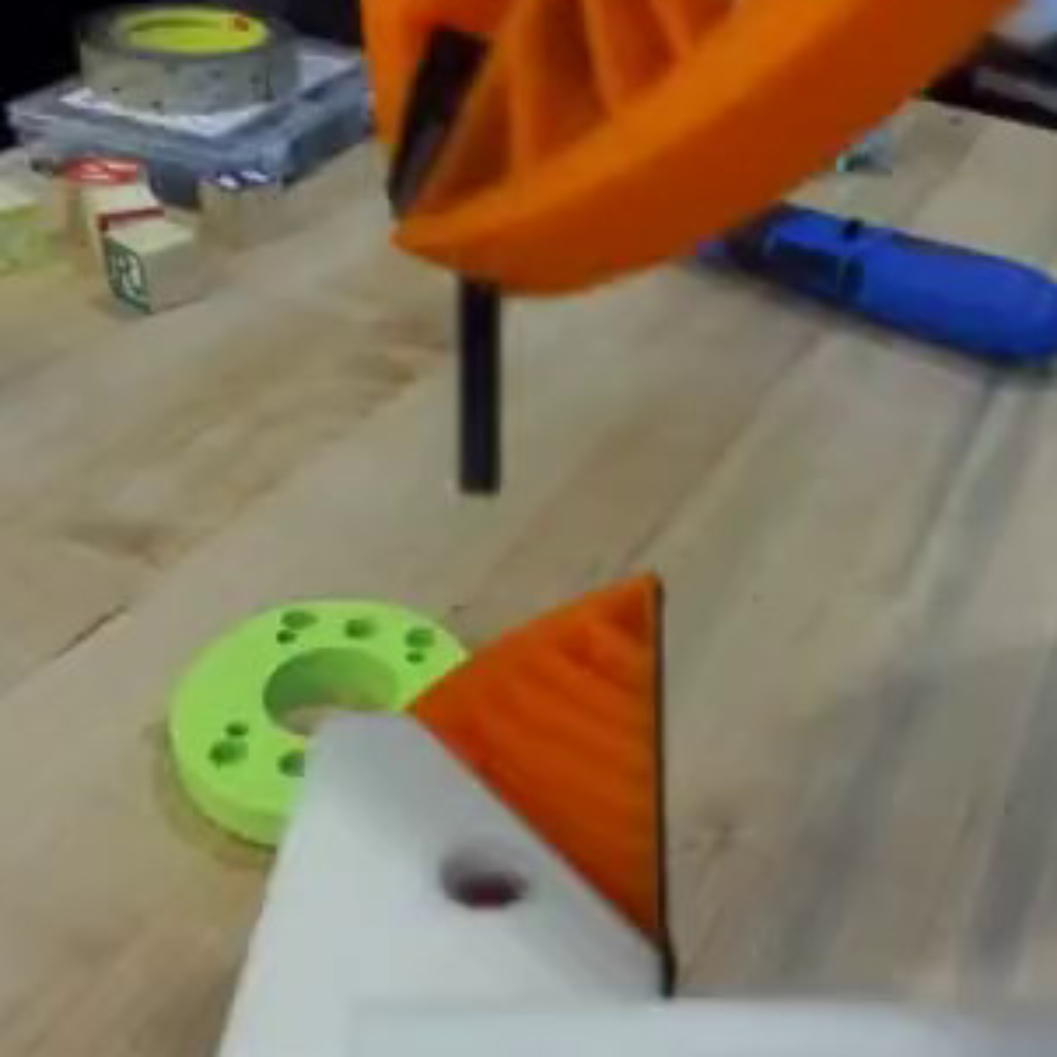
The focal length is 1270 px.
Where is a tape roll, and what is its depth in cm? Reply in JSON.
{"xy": [166, 57], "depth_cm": 65.8}
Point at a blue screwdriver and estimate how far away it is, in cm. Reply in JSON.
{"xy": [943, 292], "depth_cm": 59.9}
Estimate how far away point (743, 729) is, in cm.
40.2
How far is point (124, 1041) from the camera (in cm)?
30.0
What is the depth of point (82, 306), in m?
0.571
